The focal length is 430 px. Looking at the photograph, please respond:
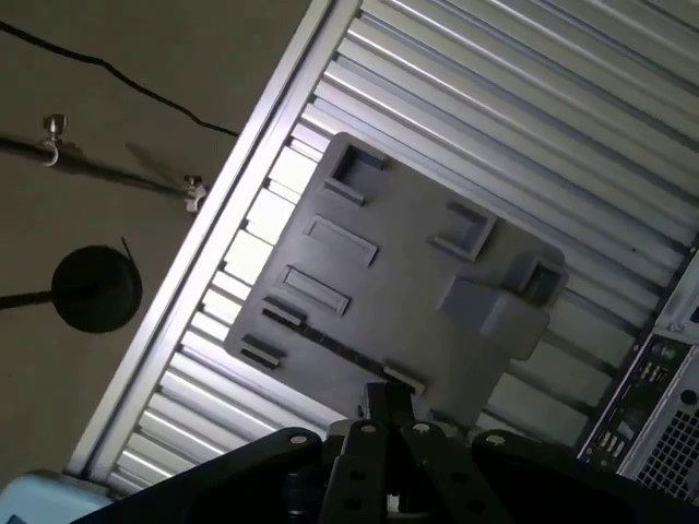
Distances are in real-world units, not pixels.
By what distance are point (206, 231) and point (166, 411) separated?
15.7cm

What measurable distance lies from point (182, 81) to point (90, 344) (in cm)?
76.0

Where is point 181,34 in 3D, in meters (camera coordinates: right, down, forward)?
(-0.447, -0.616, 1.134)

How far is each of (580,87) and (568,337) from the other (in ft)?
0.682

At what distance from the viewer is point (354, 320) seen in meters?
0.355

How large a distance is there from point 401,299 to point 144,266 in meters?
1.011

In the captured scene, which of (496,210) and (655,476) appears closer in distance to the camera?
(655,476)

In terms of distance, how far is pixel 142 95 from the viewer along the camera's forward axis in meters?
1.143

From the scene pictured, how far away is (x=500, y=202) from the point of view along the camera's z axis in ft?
1.172

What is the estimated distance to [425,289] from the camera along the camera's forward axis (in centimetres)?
35.4

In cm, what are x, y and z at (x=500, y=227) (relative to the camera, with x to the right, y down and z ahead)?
(12.3, -3.2, 35.2)

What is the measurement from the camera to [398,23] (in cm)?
35.2

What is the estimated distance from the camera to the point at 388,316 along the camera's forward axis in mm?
355

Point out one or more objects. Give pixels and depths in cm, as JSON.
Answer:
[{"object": "grey plastic tray", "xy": [383, 283], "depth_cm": 35.3}]

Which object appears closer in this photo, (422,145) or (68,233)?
(422,145)

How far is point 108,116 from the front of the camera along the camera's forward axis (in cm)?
114.7

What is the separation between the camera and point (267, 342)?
1.161 feet

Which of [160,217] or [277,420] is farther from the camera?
[160,217]
